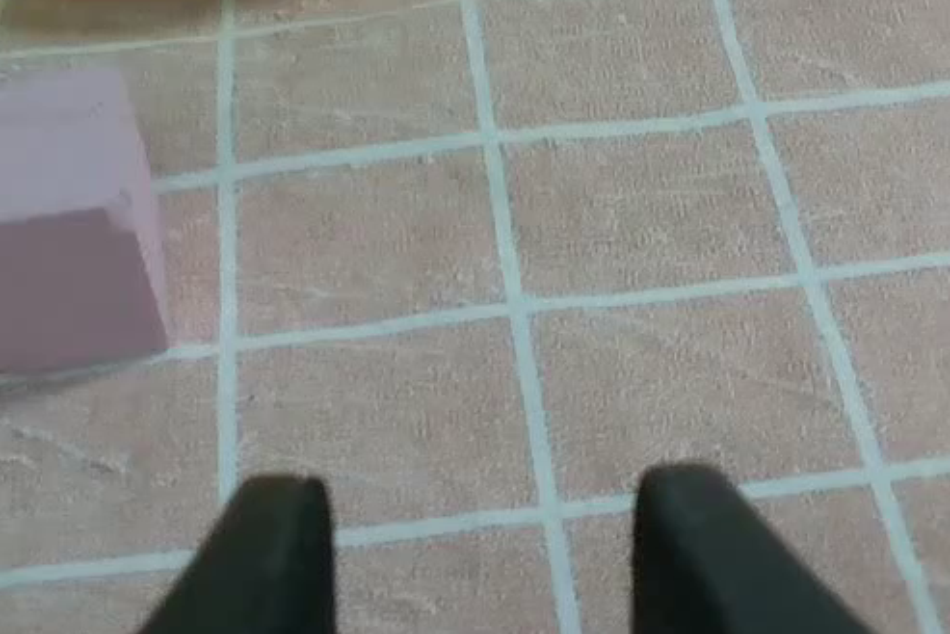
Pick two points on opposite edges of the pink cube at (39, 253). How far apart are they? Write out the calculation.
Real size ≈ 4.8 cm
Edges: (7, 82), (61, 370)
Apparent size = √((61 − 7)² + (370 − 82)²) = 293 px
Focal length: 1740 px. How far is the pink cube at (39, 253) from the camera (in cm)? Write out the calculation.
Depth = focal length × real size ÷ apparent size = 1740 × 4.8 ÷ 293 = 28.5 cm
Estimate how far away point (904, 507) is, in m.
0.254
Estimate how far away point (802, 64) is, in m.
0.325
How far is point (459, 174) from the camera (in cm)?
31.3
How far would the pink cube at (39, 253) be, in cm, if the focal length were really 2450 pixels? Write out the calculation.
Depth = focal length × real size ÷ apparent size = 2450 × 4.8 ÷ 293 = 40.1 cm
